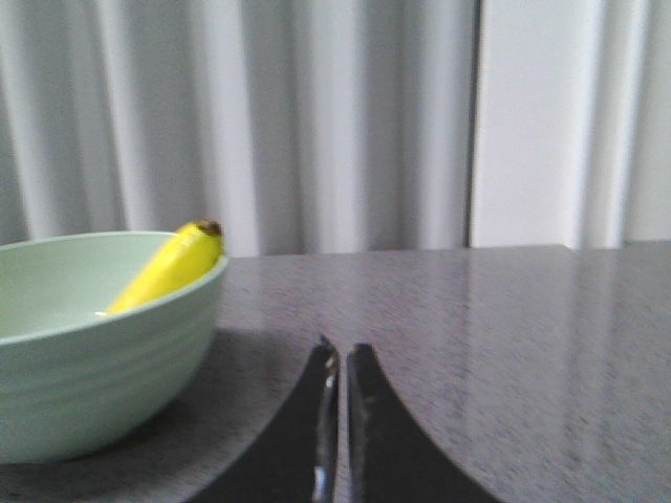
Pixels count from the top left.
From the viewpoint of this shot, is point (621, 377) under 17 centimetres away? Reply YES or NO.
NO.
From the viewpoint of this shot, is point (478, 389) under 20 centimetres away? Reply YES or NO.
NO.
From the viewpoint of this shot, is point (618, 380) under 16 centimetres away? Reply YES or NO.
NO.
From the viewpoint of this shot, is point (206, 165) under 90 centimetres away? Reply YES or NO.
YES.
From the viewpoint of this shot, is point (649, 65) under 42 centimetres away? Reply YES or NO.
NO.
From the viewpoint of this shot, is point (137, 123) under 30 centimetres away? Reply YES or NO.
NO.
